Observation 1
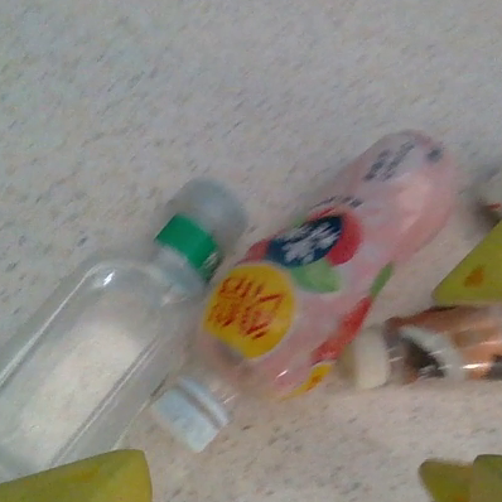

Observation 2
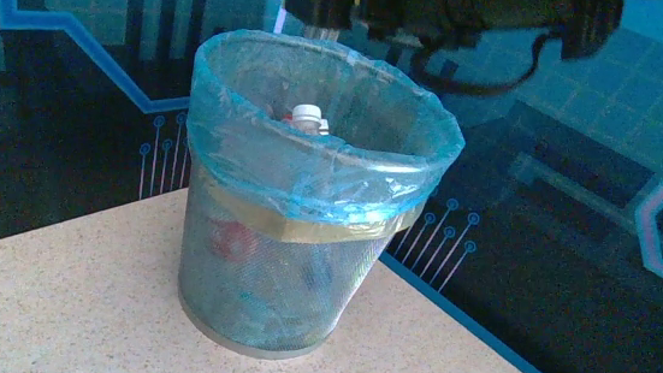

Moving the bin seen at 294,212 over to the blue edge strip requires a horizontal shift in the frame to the right.
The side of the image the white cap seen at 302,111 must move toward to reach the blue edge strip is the right.
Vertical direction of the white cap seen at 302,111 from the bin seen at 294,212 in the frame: up
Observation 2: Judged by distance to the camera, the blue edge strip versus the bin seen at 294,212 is farther.
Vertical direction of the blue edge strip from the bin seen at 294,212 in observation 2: down
